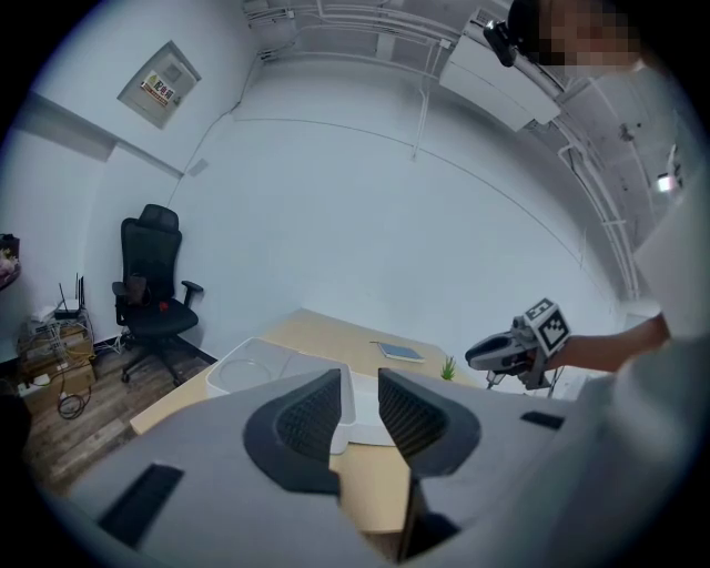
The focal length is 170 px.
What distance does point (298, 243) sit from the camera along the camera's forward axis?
103.3 centimetres

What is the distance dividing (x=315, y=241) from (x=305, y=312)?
17.80 inches

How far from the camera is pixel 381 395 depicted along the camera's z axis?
100 mm

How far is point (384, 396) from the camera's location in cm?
9.7

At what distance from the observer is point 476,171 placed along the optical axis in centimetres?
103.7

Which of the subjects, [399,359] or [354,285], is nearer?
[399,359]

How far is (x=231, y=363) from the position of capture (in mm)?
253

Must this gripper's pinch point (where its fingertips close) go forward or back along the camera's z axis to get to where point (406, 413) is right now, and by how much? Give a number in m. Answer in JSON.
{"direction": "back", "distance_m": 0.036}

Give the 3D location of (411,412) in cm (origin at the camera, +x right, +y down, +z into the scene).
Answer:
(2.8, 6.6, 7.1)

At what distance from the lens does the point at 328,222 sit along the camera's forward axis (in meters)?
1.031

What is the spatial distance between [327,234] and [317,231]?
0.069 meters

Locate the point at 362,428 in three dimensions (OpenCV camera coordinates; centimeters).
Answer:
(1.0, 25.0, 23.4)

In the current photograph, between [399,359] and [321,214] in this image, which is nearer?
[399,359]

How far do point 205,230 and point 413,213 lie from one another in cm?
154.0

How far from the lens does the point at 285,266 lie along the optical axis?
3.411 feet

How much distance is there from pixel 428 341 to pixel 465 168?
1.377m

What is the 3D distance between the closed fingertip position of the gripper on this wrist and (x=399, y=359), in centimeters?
70.7

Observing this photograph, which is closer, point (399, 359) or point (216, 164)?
point (399, 359)

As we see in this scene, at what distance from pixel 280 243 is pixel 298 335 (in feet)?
2.163

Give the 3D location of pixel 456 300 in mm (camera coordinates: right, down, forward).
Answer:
(717, 121, 1093)

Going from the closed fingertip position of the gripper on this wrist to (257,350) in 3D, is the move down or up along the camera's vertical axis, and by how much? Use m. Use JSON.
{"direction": "down", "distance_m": 0.098}

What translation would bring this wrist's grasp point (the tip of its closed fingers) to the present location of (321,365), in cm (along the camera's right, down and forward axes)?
(-9.1, 14.2, 25.8)

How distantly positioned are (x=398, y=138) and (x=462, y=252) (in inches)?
38.48

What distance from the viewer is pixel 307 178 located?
100.7 centimetres

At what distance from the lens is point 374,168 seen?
101.7 cm
